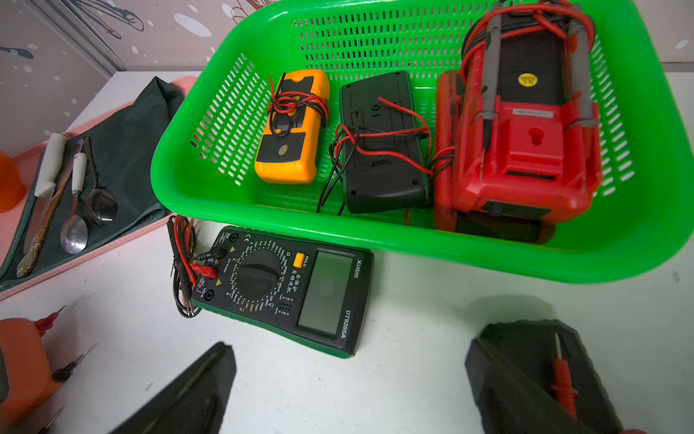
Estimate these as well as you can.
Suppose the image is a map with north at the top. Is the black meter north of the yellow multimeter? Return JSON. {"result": "no"}
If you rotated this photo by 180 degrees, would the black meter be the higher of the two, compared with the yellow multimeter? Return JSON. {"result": "yes"}
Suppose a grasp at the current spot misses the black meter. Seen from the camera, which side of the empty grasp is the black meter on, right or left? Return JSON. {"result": "left"}
